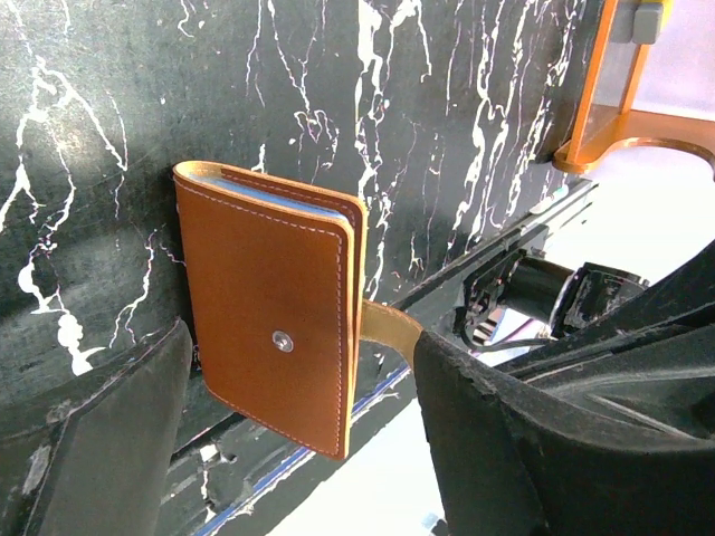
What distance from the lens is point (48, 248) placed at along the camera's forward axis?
0.144 m

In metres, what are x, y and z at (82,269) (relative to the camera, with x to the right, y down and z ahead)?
(-0.094, 0.001, 0.156)

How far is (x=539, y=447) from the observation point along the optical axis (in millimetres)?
70

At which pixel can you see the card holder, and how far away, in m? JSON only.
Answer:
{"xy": [302, 342], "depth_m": 0.169}

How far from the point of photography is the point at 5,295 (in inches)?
5.44

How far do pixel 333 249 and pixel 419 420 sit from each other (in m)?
0.400

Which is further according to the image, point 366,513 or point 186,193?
point 366,513

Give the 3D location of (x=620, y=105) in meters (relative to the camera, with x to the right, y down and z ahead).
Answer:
(0.315, -0.195, 0.615)

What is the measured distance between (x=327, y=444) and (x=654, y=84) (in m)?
0.630

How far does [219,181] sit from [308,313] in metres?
0.058

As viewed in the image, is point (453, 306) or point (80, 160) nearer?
point (80, 160)

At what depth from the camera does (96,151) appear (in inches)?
5.75

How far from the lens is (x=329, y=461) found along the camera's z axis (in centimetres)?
36.8

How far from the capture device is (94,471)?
0.257 feet

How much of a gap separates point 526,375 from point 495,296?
1.191 ft

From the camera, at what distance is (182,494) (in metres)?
0.249

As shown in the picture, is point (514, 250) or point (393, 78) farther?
point (514, 250)

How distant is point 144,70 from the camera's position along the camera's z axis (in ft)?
0.492
